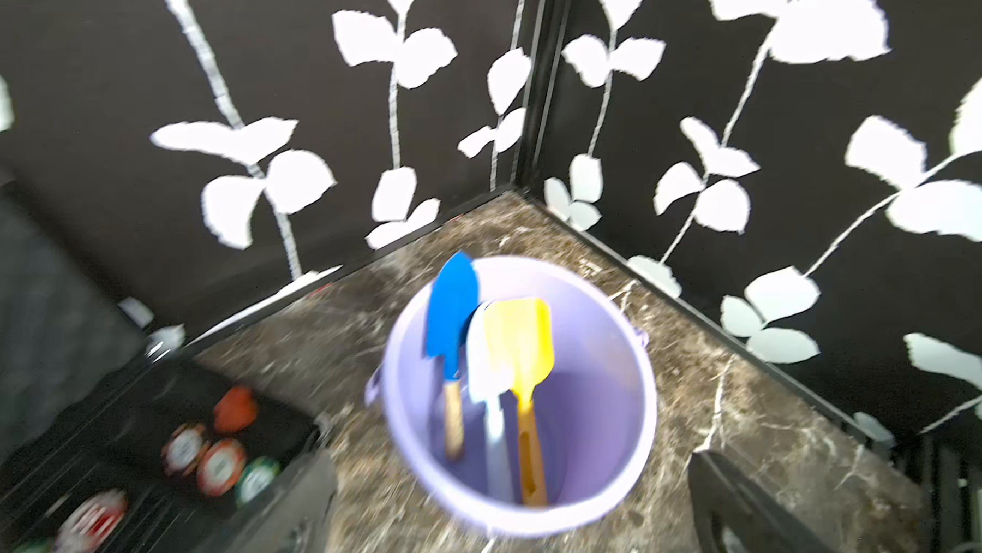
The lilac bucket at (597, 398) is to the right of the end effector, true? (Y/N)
Y

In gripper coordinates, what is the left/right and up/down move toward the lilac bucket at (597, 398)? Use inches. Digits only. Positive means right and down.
[3.3, 7.1]

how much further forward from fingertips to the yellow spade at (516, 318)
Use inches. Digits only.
9.6

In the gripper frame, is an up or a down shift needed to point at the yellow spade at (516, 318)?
down

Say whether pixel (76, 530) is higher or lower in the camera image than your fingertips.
lower

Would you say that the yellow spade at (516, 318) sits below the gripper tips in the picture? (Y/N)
N

